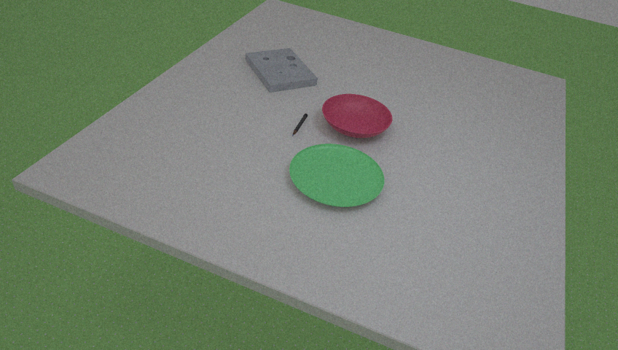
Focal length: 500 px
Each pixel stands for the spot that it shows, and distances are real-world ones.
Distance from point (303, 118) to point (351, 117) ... 129mm
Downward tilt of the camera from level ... 40 deg
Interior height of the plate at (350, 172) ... 14mm
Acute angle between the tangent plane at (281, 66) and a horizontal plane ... 0 deg
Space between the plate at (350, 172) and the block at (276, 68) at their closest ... 264mm
